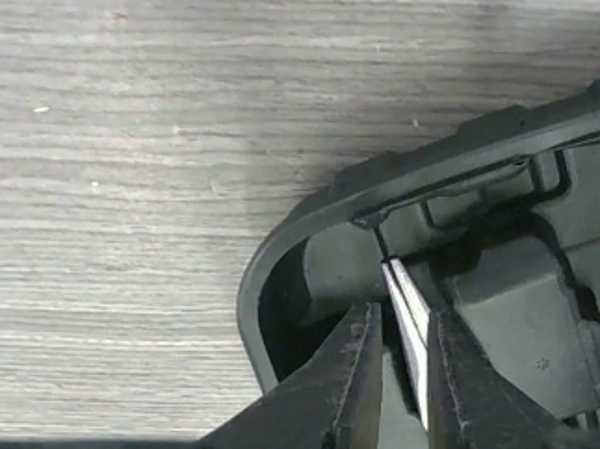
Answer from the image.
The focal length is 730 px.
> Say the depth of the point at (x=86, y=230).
0.205m
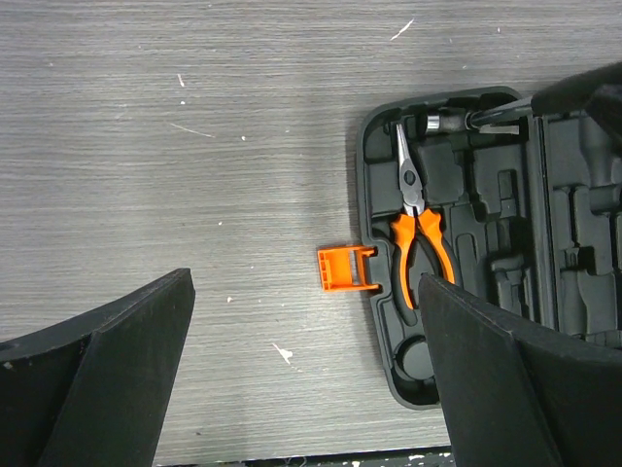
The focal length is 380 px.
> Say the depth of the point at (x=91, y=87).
0.300m
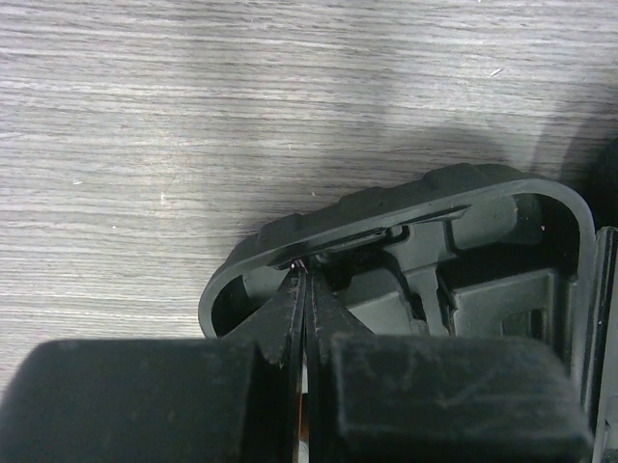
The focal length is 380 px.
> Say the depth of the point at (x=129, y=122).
0.136m
